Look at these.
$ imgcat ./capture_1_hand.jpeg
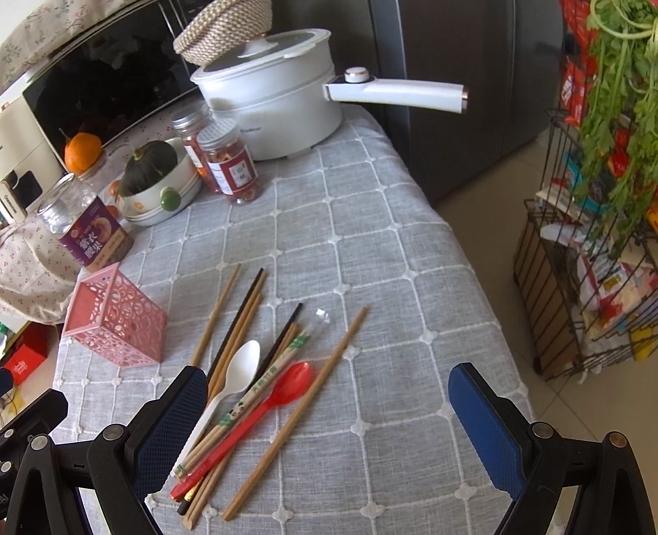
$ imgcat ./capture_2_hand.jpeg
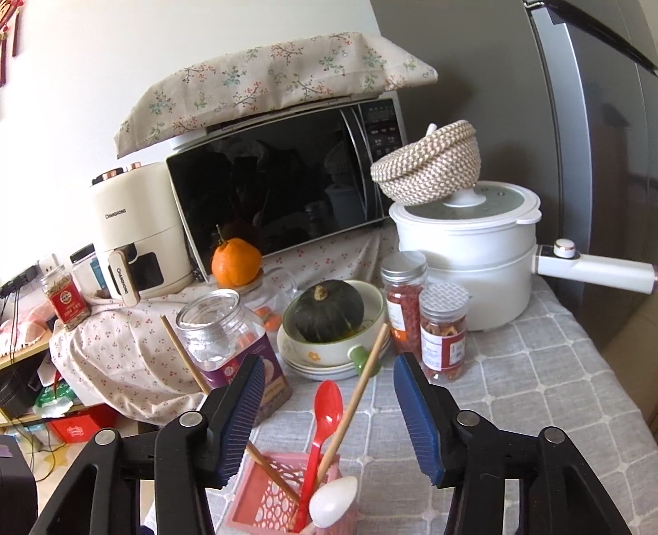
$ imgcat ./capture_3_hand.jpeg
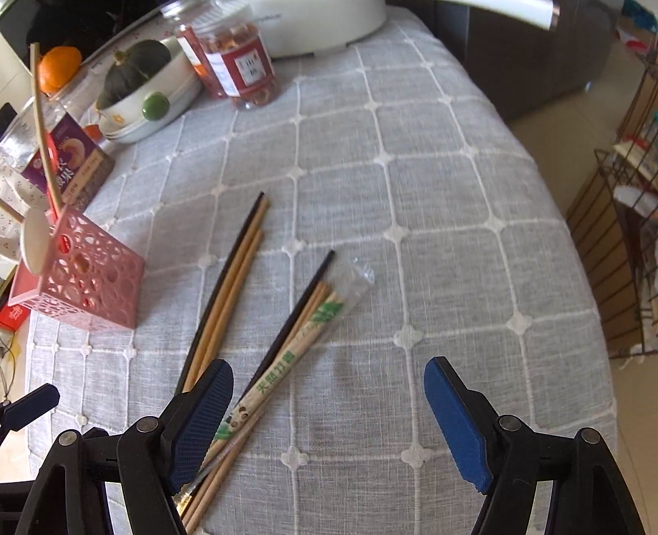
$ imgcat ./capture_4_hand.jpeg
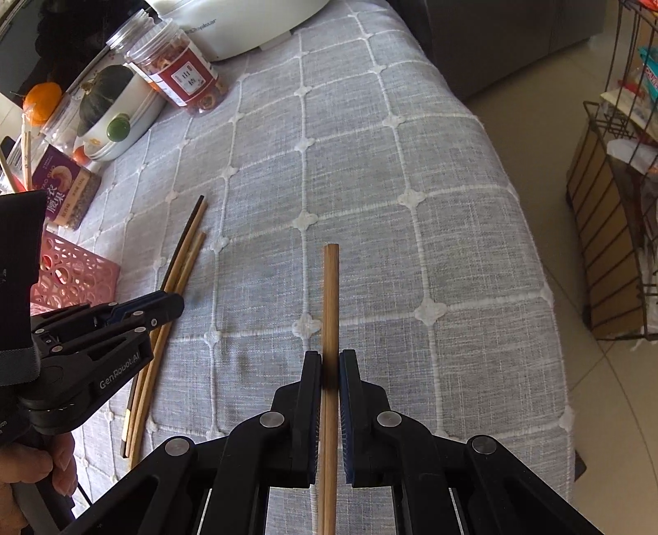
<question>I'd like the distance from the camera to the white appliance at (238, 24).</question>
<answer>24.8 centimeters</answer>
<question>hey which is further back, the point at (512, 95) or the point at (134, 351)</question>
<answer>the point at (512, 95)</answer>
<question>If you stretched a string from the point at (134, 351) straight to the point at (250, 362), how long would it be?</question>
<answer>7.7 centimeters</answer>
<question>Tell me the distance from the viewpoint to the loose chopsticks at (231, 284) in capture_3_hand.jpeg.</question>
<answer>20.7 centimeters</answer>
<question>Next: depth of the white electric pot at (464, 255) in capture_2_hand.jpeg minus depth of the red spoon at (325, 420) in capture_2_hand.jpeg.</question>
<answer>15.7 centimeters</answer>
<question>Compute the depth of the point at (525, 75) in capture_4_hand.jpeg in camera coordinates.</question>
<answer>49.9 centimeters</answer>
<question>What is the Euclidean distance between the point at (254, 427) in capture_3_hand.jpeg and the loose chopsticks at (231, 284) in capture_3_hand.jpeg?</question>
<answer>10.0 centimeters</answer>
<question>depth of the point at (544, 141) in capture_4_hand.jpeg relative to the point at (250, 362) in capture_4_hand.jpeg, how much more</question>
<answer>26.9 centimeters</answer>
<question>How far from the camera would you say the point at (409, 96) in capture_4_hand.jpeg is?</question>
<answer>20.3 centimeters</answer>
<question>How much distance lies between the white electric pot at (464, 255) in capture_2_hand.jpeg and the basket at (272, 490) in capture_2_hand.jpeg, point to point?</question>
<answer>34.2 centimeters</answer>
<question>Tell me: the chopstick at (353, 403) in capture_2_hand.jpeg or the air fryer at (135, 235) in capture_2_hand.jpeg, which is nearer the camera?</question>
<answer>the chopstick</answer>
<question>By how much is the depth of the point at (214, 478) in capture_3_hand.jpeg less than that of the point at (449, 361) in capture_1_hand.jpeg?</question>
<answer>8.6 centimeters</answer>
